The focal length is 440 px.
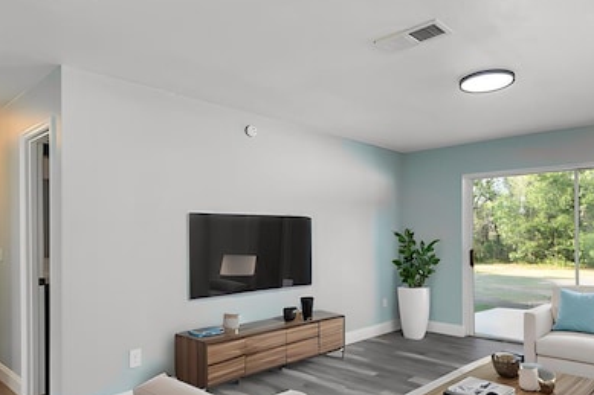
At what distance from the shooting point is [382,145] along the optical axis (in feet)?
19.0

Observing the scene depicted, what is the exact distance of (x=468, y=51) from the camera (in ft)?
9.13

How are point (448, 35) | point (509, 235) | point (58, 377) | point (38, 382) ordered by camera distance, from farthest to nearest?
point (509, 235) → point (38, 382) → point (58, 377) → point (448, 35)

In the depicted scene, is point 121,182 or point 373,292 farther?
point 373,292

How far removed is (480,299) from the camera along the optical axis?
5473mm

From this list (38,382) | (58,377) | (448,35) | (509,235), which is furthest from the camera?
(509,235)

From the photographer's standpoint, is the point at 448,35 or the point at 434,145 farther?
the point at 434,145

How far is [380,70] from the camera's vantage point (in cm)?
318

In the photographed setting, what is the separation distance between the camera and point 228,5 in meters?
2.38

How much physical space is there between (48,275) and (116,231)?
916 millimetres

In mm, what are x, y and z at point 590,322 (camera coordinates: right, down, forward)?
(2631, 1122, 3599)

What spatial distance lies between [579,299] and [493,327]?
5.84ft

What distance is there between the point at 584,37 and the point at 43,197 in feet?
13.7

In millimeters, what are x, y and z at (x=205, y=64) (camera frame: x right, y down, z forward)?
(-616, -910, 3203)

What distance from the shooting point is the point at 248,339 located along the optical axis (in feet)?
12.2

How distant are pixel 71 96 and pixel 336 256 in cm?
311

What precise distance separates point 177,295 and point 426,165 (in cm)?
380

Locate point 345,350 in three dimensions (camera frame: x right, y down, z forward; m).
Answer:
(0.57, 1.75, 4.84)

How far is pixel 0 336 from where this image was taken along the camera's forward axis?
4.21 metres

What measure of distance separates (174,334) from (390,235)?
329 cm

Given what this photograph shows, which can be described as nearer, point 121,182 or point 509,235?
point 121,182

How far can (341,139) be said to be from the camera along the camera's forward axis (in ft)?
17.6

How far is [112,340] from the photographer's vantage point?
3.34m
